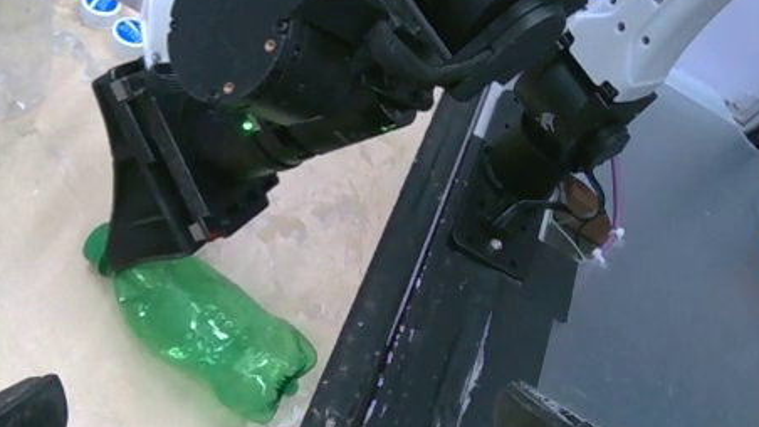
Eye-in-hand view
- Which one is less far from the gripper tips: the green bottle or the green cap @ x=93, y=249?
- the green bottle
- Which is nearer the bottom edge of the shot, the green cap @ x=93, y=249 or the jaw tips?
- the jaw tips
